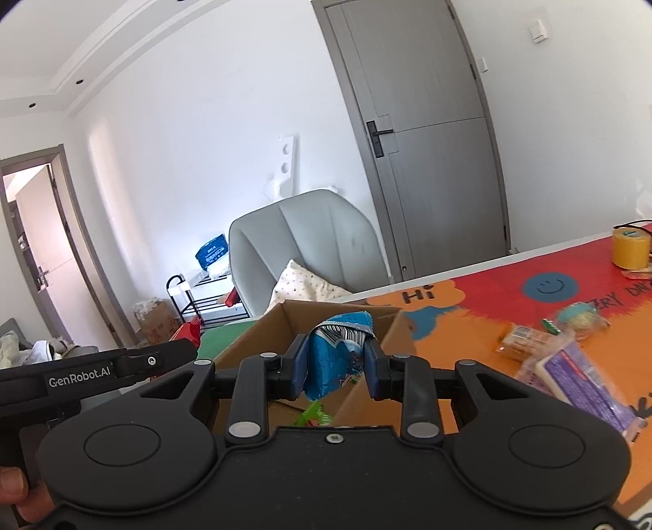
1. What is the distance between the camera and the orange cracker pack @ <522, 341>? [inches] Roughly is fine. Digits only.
11
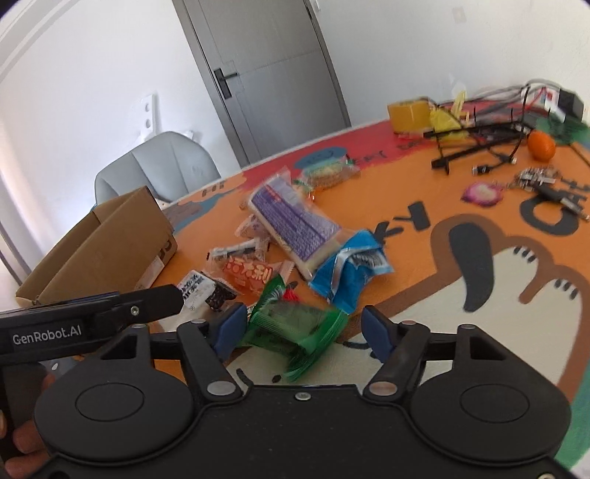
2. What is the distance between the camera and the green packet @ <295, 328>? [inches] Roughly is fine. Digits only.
5
